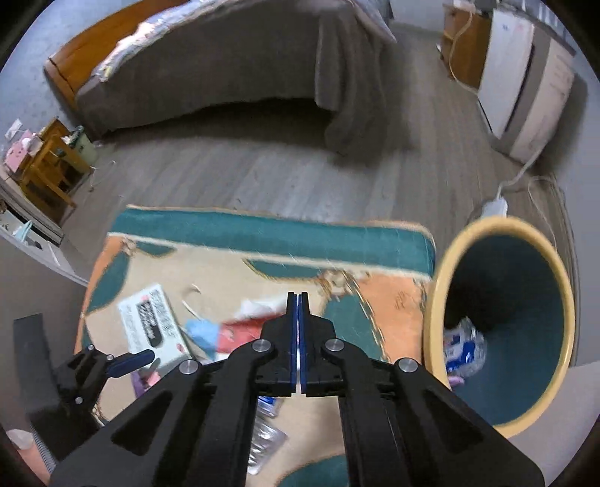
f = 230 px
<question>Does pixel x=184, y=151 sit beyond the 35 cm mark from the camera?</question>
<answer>yes</answer>
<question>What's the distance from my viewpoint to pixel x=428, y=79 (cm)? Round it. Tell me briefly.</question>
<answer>Looks like 84 cm.</answer>
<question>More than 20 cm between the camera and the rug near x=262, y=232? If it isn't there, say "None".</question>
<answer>yes</answer>
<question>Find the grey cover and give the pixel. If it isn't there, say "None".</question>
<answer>x=233, y=67</answer>
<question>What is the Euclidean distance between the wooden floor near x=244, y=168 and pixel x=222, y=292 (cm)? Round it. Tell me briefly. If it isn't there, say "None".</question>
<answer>It comes to 51 cm.</answer>
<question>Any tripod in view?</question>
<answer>no</answer>
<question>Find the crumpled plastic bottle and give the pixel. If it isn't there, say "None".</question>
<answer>x=465, y=348</answer>
